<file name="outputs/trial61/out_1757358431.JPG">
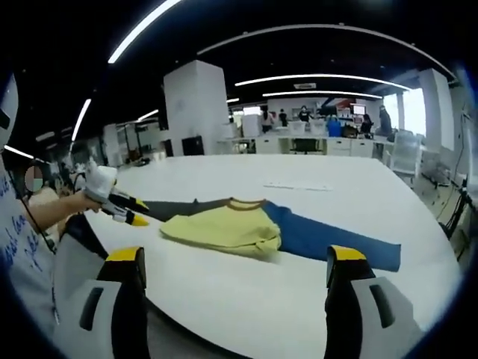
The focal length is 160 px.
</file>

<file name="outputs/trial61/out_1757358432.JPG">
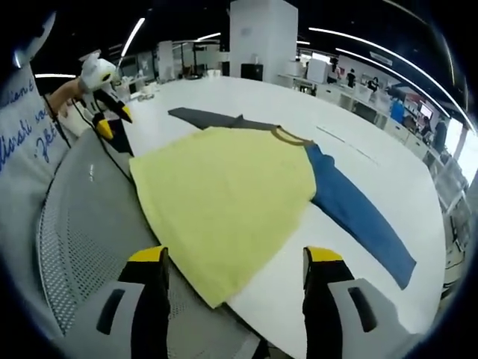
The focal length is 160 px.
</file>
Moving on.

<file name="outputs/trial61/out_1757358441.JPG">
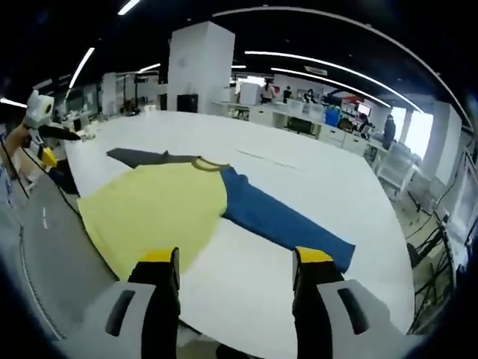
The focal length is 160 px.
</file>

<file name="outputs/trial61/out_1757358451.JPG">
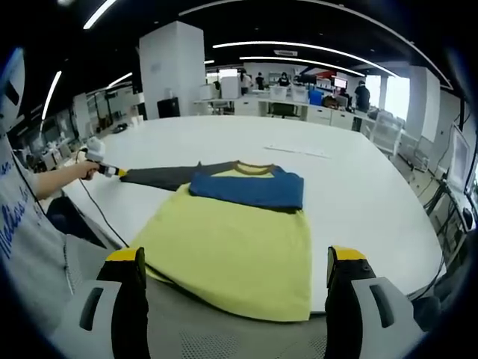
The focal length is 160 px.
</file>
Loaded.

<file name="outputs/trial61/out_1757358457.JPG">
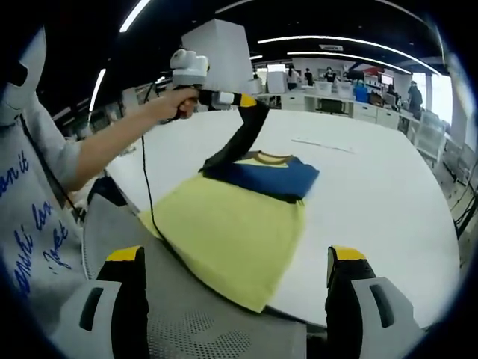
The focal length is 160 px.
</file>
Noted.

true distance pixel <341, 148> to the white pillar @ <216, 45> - 3.04 metres
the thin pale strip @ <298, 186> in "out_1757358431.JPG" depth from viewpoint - 0.61 metres
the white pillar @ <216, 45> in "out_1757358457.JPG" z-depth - 2.17 metres
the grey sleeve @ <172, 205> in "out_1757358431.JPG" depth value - 0.57 metres
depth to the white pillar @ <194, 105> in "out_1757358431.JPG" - 2.79 metres
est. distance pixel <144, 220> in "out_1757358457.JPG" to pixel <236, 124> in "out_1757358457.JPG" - 0.78 metres
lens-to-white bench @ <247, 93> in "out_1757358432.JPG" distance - 0.82 metres
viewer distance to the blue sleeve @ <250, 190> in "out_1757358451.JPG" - 0.41 metres
